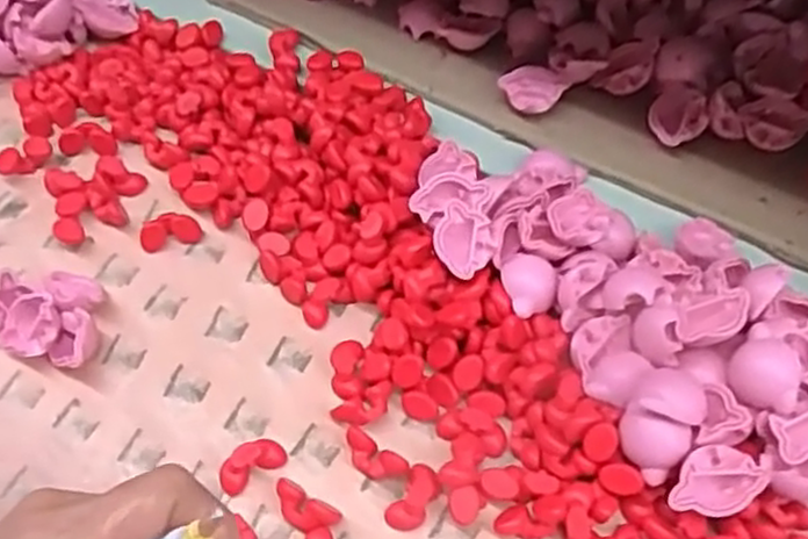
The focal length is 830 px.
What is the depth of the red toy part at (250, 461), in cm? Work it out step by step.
Endpoints: (221, 489), (284, 448)
True span ~ 3.4 cm
Apparent span = sqrt((284 - 221)**2 + (489 - 448)**2) = 75 px
Distance from the camera = focal length * true span / apparent span = 830 * 3.4 / 75 = 37.6 cm
